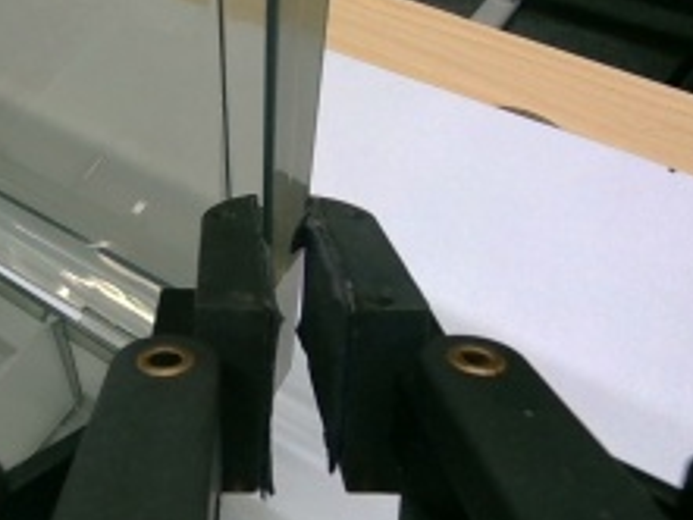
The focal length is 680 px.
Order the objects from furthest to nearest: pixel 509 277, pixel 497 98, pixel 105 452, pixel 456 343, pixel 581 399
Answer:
pixel 497 98 > pixel 509 277 > pixel 581 399 > pixel 456 343 > pixel 105 452

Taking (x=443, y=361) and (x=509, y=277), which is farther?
(x=509, y=277)

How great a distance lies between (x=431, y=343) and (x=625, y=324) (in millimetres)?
165

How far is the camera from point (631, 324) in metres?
0.224

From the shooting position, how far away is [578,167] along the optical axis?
0.867ft

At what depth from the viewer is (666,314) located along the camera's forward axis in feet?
0.748

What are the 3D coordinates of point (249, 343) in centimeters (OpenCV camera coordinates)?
(-1.0, 0.9, 7.2)

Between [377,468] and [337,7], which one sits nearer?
[377,468]

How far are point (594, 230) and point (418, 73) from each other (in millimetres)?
129

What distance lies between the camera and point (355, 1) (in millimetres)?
366

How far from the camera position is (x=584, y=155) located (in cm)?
26.9

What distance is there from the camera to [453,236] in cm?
23.6

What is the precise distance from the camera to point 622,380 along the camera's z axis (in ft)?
0.692

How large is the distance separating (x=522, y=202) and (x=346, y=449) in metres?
0.184

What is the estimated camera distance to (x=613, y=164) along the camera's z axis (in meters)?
0.268

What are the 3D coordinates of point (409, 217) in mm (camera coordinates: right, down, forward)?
(20, -15, 238)

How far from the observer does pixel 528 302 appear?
224mm

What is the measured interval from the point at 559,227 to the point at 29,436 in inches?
7.06

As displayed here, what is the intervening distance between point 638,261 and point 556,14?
1.532 metres

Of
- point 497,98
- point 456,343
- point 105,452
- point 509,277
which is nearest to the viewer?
point 105,452

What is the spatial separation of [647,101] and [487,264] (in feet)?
0.543

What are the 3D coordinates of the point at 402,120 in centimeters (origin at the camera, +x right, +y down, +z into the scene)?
(2.1, -5.5, 27.0)
